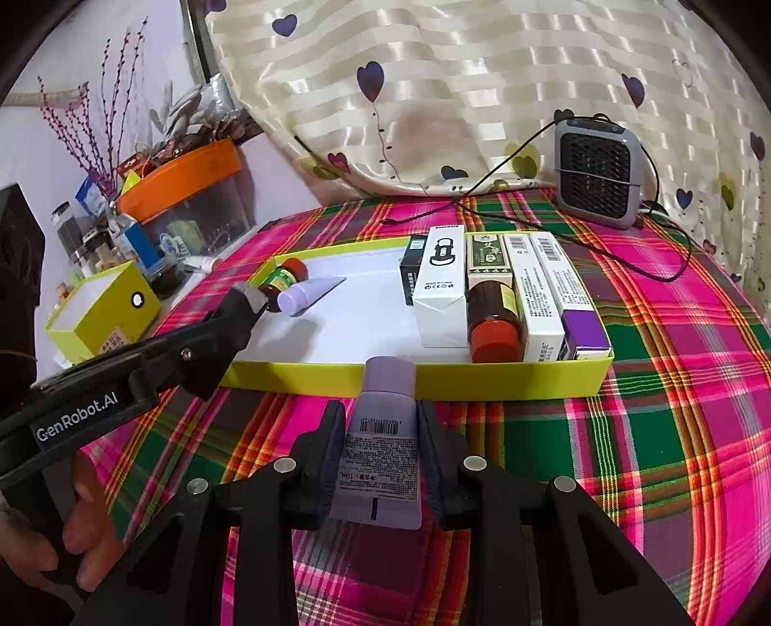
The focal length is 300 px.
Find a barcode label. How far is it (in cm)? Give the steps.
Position in the image: (384, 426)
Endpoints: (359, 424), (398, 428)
Span in pixels = sqrt((398 - 359)^2 + (428 - 424)^2) = 39 px
Real span: about 1.5 cm
Depth = focal length * real span / span in pixels = 300 * 1.5 / 39 = 11.5 cm
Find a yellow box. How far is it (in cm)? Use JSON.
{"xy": [560, 379], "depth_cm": 13.1}
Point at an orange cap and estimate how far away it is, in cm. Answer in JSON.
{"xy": [496, 342], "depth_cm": 14.9}
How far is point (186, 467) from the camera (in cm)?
15.9
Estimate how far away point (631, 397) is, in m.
0.13
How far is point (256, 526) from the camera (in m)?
0.05
